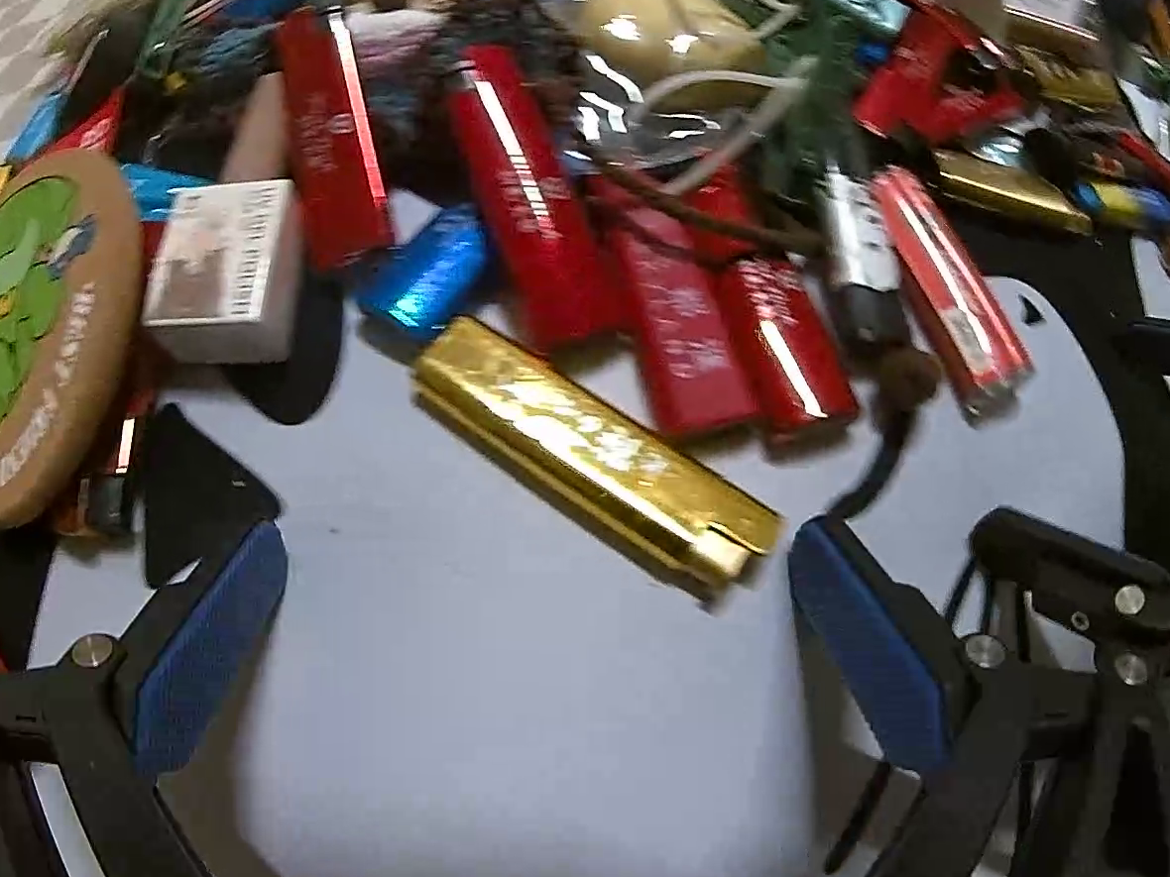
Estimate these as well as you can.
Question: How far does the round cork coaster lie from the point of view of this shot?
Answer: Its depth is about 10.1 centimetres.

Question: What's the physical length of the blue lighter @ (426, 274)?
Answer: I'd say 3.4 centimetres.

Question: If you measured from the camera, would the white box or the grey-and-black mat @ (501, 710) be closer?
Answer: Looks like the grey-and-black mat.

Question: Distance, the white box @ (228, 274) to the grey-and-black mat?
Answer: About 10.4 centimetres, straight-line.

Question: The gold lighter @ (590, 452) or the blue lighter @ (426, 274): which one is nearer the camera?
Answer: That's the gold lighter.

